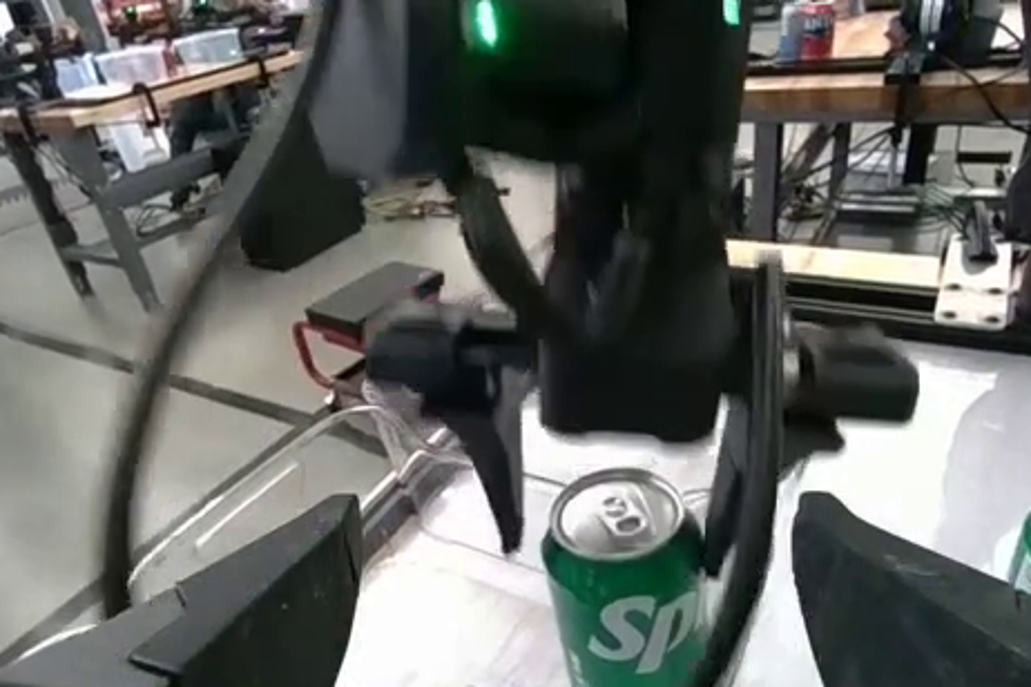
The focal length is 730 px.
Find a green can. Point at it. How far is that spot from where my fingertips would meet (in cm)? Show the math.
Where the fingertips would meet: pixel (580, 533), depth ≈ 11.0 cm
Green can: pixel (625, 534), depth ≈ 27.6 cm
Ahead = object depth - fingertip depth = 27.6 - 11.0 = 16.6 cm
Right of the fingertips ≈ 3.3 cm
Down from the fingertips ≈ 2.9 cm
Straight-line distance = sqrt(ahead^2 + right^2 + down^2) = sqrt(16.6^2 + 3.3^2 + 2.9^2) = 17.2 cm
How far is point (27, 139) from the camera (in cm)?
331.4
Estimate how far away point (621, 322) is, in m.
0.206
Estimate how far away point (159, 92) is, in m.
3.268
